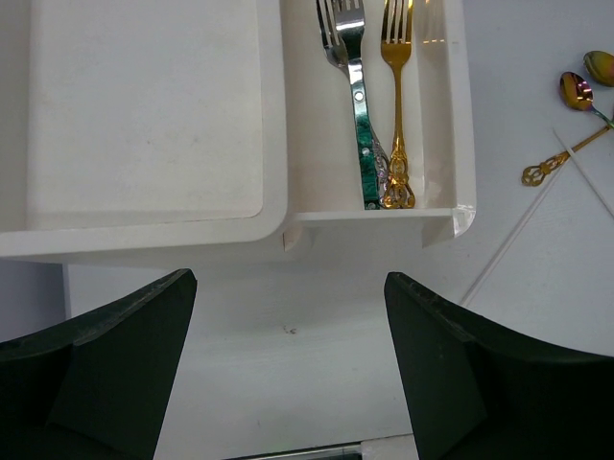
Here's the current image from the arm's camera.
| the silver fork at pixel (356,80) lateral displacement from the jaws | right: 5 centimetres |
| remaining stroke from the jaw tips to the silver fork at pixel (356,80) | 22 centimetres |
| the drawer at pixel (326,182) lateral side vs the fingertips | right |
| approach-axis distance from the gripper tips to the drawer at pixel (326,182) | 15 centimetres |
